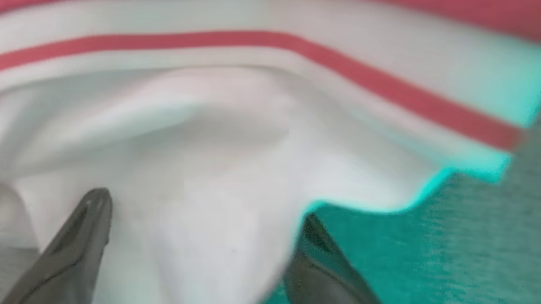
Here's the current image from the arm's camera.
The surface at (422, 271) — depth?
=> The depth is 10.2 cm.
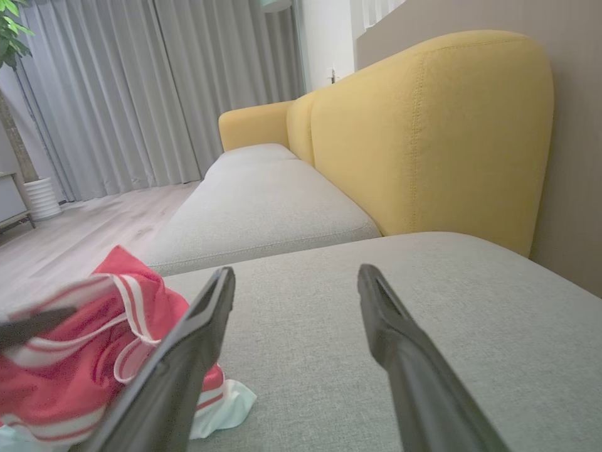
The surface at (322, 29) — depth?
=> The depth is 235.7 cm.
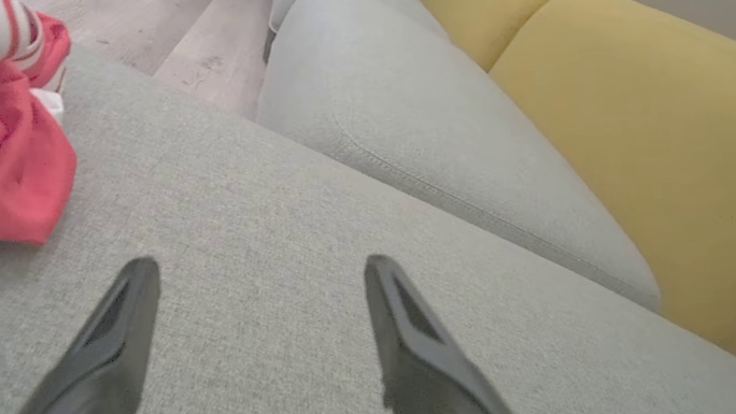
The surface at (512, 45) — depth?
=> The depth is 167.6 cm.
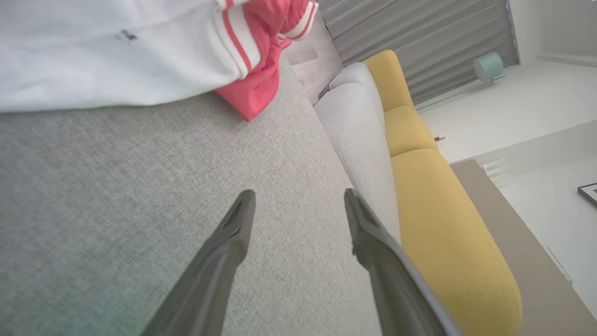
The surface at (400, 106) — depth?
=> The depth is 259.1 cm.
